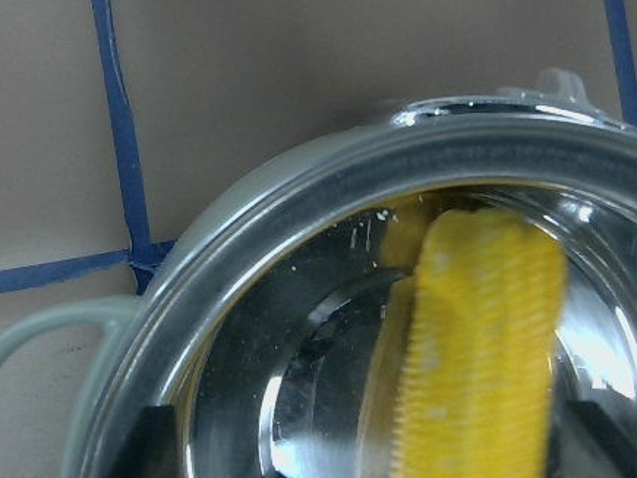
Along the line the hand is pointing, how far ahead of the fingertips does the yellow corn cob @ (475,389) lie?
A: 6.9 cm
B: 12.3 cm
A

side-to-side offset of the yellow corn cob @ (475,389) from fingertips
A: 4.3 cm to the left
B: 4.3 cm to the right
B

